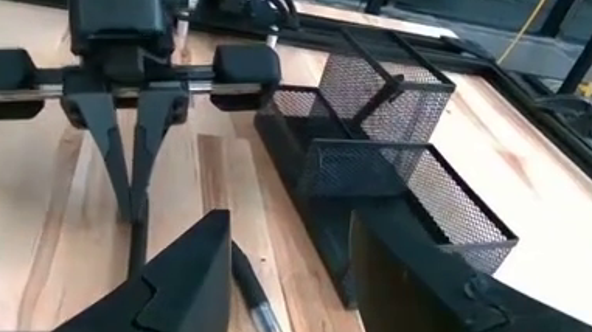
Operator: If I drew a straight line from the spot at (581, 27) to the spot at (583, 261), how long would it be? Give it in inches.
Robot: Straight line: 164.9 in.
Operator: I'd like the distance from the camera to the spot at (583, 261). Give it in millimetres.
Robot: The spot at (583, 261) sits about 415 mm away.
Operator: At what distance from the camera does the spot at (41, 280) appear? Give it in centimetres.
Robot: Maybe 25.9 cm.
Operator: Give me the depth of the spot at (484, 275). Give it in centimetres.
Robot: Around 7.7 cm.
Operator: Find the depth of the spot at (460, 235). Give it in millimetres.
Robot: Approximately 362 mm.
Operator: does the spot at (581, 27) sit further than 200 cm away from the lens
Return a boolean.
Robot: true
